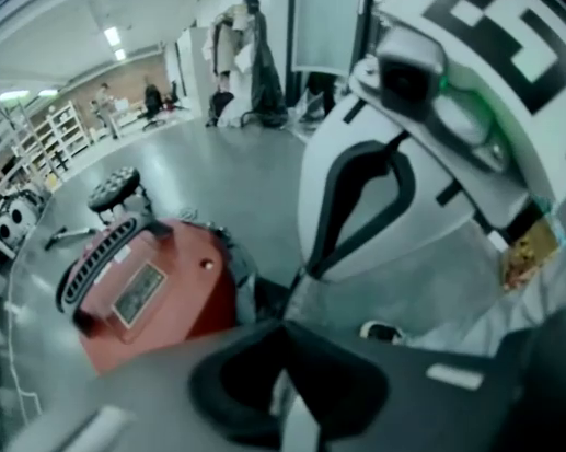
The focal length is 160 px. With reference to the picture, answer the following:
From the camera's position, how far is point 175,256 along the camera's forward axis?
147 millimetres

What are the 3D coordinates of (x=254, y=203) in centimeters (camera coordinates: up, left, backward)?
(12.6, 15.4, -88.7)

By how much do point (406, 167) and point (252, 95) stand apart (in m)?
2.006

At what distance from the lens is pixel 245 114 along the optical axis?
1.641 metres

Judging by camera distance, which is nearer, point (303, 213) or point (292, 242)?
point (303, 213)

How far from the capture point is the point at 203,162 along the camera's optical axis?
1186mm

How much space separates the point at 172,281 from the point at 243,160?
1.213 metres

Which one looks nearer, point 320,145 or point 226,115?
point 320,145

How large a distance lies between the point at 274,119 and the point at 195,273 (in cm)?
188.5

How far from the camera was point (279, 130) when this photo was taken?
1606 millimetres

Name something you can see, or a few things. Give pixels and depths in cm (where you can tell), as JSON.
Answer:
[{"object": "black wheeled stool", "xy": [113, 188]}, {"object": "label plate", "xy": [153, 287], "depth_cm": 12.5}]

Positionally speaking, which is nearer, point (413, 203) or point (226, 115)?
point (413, 203)

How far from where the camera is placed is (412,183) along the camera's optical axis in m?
0.088

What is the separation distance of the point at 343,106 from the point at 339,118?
1.2cm

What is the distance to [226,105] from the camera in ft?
5.266

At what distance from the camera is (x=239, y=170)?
1.104 metres

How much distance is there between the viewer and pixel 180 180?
1.037 m

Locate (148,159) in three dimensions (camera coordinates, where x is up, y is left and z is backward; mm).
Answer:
(675, 1299, -1295)
